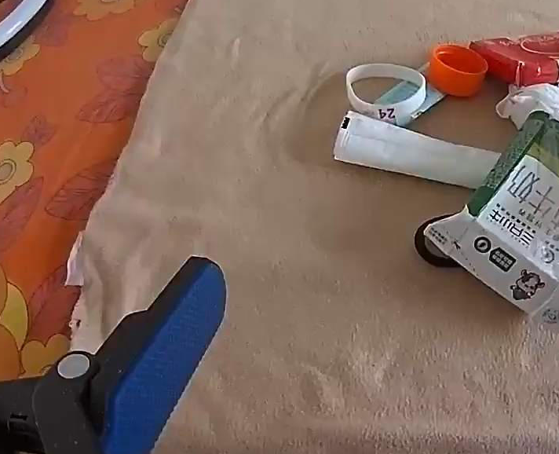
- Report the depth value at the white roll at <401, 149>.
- About 0.312 m
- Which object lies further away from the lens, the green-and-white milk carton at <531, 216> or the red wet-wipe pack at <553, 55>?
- The red wet-wipe pack
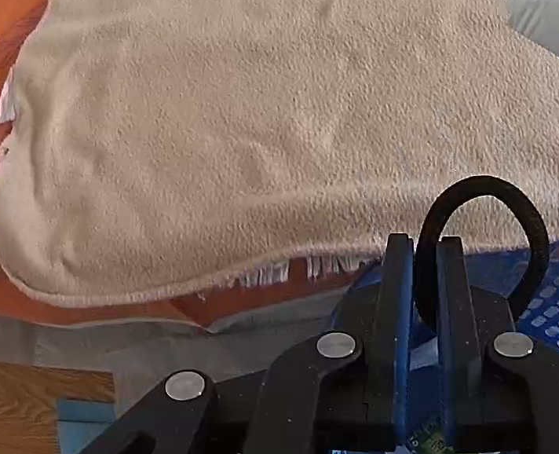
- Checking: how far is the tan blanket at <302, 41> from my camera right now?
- About 0.241 m
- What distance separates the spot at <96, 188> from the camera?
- About 0.229 m
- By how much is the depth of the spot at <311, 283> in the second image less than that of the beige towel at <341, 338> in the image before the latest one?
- 0.053 m
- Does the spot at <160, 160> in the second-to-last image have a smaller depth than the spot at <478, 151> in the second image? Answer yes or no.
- No
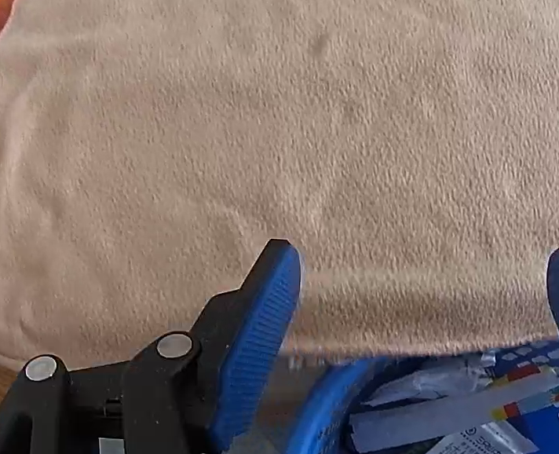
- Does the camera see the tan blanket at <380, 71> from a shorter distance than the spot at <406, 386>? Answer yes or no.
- Yes
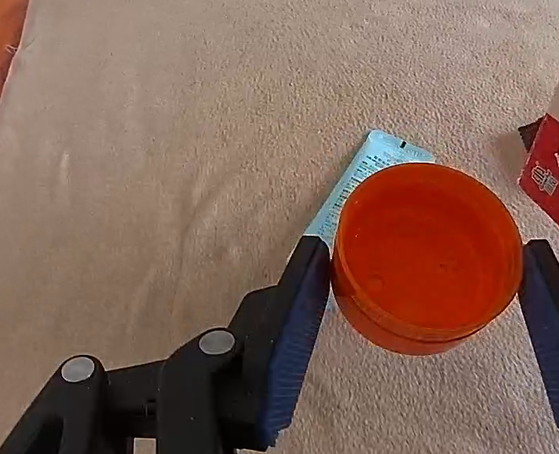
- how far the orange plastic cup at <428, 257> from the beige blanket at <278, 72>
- About 0.194 m
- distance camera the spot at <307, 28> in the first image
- About 0.417 m
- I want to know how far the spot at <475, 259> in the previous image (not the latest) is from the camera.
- About 0.182 m
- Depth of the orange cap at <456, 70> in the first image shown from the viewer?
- About 0.329 m
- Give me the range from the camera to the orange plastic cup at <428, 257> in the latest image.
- About 0.116 m
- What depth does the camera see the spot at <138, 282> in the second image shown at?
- About 0.219 m
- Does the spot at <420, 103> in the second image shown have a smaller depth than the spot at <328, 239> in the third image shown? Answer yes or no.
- No
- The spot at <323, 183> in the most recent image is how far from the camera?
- About 0.241 m
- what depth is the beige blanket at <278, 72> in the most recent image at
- About 0.278 m
